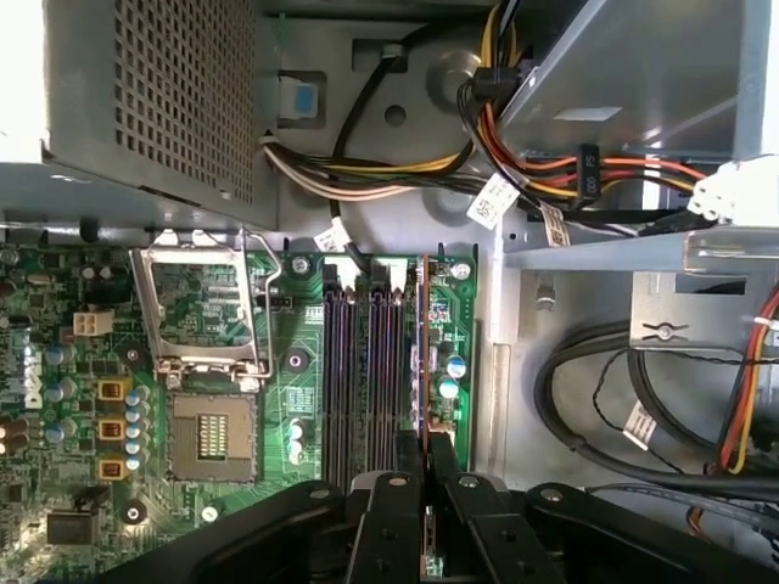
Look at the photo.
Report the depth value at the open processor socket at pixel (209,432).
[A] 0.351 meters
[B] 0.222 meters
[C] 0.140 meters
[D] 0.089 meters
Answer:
[B] 0.222 meters
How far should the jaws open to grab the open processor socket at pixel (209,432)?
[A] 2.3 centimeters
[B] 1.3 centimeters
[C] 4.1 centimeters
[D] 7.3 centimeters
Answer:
[C] 4.1 centimeters
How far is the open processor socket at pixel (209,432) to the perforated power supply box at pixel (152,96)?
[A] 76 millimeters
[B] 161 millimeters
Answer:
[B] 161 millimeters
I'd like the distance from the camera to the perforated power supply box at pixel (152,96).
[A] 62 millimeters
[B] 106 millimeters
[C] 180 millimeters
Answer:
[B] 106 millimeters
